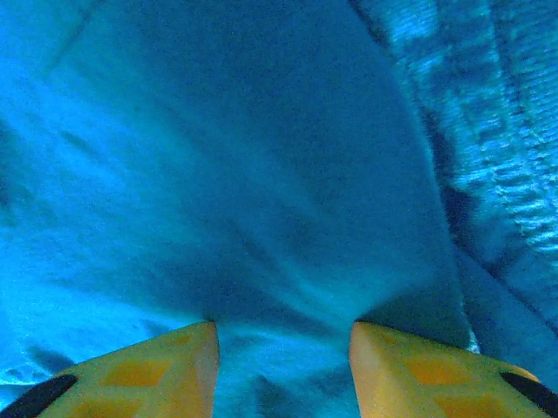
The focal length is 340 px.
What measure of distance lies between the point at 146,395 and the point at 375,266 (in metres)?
0.053

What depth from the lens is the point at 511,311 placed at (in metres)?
0.073

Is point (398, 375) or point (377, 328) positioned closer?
point (398, 375)

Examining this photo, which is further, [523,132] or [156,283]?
[156,283]

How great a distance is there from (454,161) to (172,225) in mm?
65

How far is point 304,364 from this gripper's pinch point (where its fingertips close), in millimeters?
15

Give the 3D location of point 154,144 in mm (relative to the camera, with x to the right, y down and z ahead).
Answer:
(-28, -15, 77)

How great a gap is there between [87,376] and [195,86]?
60 mm

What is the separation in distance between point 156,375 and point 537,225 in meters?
0.081

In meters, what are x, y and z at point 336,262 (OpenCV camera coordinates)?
(0.014, 0.012, 0.082)

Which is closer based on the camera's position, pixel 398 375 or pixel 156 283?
pixel 398 375

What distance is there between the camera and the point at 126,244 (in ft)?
0.298

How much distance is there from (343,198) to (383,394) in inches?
1.59

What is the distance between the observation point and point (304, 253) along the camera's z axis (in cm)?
8.3

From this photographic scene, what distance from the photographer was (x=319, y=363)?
100 mm

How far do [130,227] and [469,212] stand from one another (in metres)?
0.080

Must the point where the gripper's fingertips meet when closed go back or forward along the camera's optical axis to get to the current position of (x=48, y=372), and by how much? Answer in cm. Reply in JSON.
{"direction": "forward", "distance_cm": 2.9}

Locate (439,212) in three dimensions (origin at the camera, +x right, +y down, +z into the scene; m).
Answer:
(0.033, 0.000, 0.069)

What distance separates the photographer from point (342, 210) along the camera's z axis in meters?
0.075

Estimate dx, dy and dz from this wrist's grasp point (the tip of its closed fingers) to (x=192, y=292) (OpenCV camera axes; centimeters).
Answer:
(-2.5, -1.3, 0.0)

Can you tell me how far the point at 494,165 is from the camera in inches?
2.42

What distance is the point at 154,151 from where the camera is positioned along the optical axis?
0.077 meters

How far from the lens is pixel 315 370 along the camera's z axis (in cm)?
10.3

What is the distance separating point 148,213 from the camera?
85mm

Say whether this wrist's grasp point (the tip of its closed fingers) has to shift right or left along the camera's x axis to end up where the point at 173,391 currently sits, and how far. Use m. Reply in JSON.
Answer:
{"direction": "left", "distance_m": 0.020}
